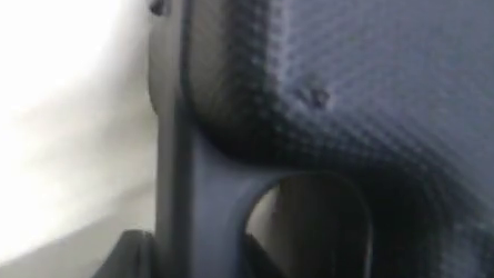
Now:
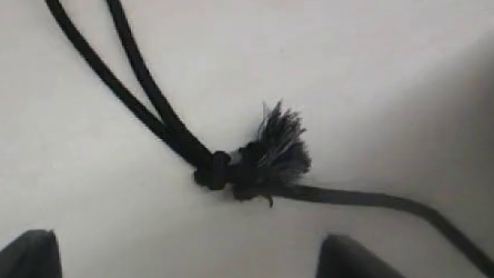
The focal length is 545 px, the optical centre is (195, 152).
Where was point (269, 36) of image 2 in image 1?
out of view
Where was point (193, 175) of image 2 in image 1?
out of view
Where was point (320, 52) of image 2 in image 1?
out of view
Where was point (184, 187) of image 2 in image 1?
out of view
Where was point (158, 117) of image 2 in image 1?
out of view
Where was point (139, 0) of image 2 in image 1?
out of view
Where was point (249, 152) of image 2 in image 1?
out of view
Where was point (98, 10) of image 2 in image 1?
out of view
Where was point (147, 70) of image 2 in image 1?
out of view
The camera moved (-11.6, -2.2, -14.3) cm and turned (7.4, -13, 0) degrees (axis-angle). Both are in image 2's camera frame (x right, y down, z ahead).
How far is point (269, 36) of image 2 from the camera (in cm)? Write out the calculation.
Same point in image 1: out of view, so can't triangulate
Depth by eye ~ 29.1 cm
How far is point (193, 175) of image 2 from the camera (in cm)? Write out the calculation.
Same point in image 1: out of view, so can't triangulate
Depth by eye ~ 28.2 cm
